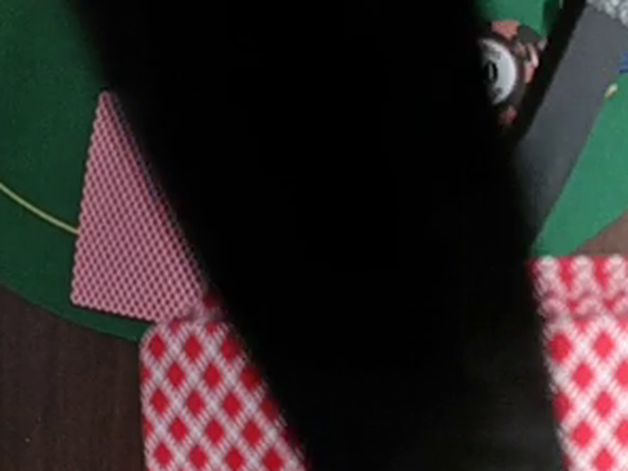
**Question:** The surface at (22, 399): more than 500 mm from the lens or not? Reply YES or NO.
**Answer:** NO

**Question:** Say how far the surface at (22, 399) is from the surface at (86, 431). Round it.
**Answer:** Estimated: 4 cm.

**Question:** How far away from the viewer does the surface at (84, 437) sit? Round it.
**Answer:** About 29 cm from the camera.

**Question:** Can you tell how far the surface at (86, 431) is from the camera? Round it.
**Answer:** It's 29 cm away.

